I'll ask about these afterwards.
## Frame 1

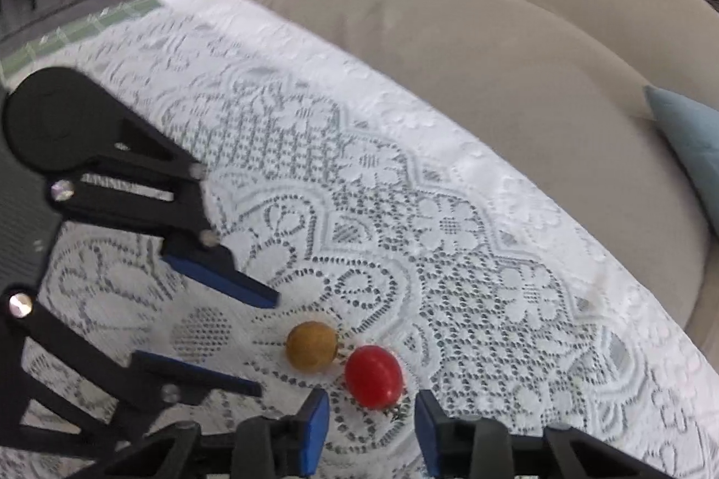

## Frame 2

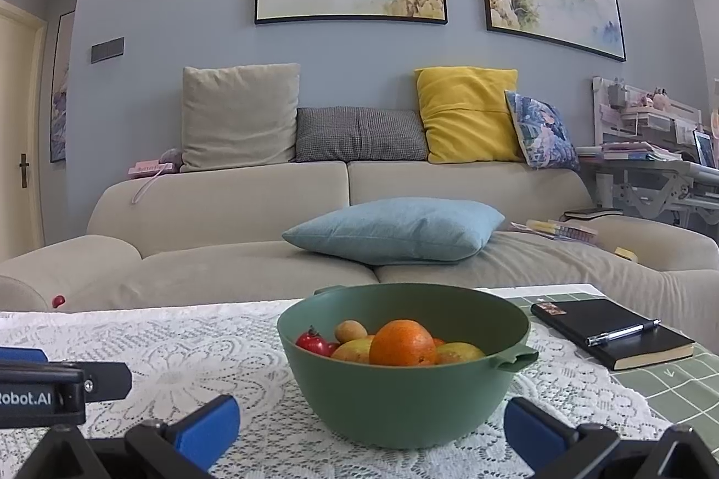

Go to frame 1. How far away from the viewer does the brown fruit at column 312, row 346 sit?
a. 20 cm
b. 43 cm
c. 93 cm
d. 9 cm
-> a.
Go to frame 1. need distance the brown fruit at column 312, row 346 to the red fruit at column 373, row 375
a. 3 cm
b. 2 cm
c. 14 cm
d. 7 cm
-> a.
